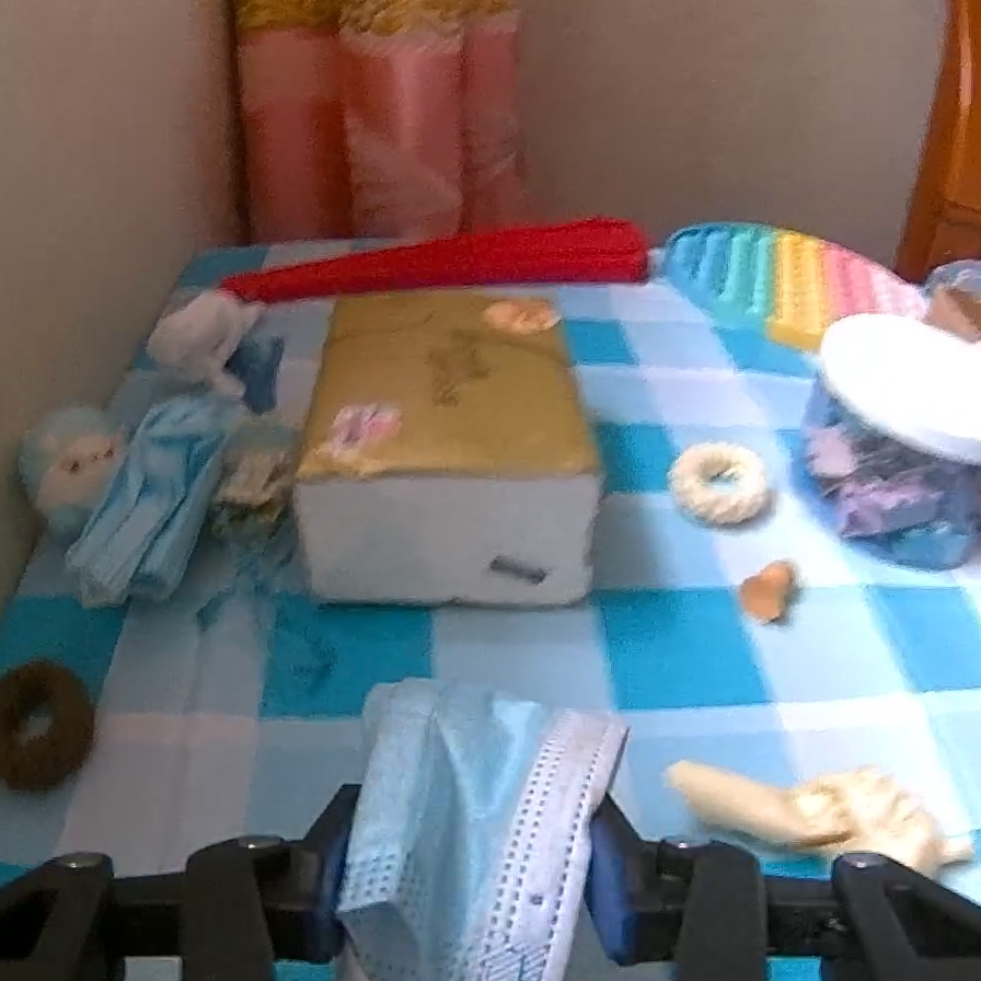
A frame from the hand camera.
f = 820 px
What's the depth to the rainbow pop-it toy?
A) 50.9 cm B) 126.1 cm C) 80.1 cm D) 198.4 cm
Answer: A
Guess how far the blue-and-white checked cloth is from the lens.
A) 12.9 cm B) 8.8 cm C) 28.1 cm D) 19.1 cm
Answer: C
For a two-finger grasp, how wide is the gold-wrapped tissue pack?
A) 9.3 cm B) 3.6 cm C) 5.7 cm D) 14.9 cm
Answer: A
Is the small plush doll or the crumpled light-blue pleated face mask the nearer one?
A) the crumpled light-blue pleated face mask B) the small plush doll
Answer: A
